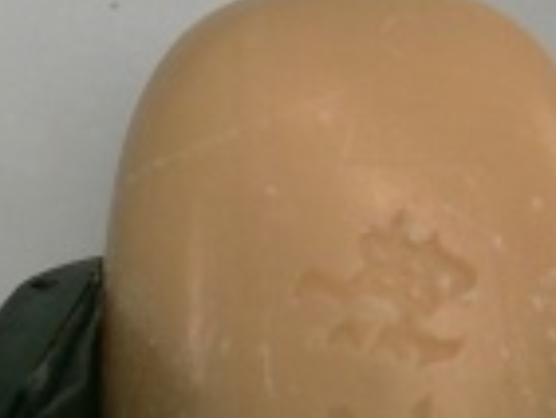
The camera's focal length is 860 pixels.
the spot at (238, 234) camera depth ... 0.073 m.
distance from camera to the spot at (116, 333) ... 0.079 m.
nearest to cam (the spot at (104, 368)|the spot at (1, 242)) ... The spot at (104, 368).
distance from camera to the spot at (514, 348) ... 0.070 m.
